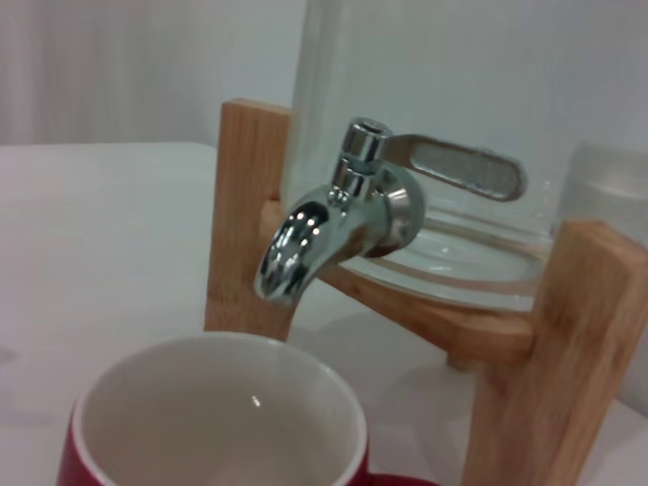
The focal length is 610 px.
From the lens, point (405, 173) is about 202 mm away.
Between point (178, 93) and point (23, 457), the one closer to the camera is point (23, 457).
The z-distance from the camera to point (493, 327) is 212 mm.
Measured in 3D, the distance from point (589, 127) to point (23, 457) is 259 mm.
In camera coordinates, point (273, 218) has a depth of 269 mm.
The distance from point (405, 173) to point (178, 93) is 576 mm.
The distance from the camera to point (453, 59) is 205 mm.
